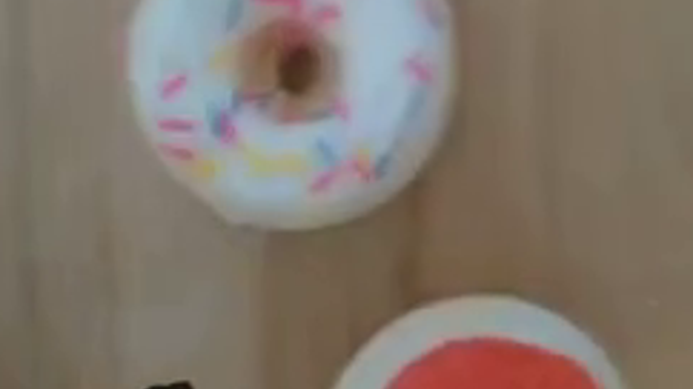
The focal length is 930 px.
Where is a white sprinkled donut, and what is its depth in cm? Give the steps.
Position in the image: (290, 32)
Endpoints: (130, 61), (453, 61)
Span in pixels = 453 - 130 = 323 px
Real span ≈ 4.9 cm
Depth = focal length * real span / span in pixels = 930 * 4.9 / 323 = 14.1 cm
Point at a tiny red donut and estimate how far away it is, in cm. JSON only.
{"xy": [493, 387], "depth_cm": 14.3}
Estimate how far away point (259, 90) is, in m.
0.138
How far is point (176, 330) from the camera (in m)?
0.159
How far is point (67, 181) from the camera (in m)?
0.155
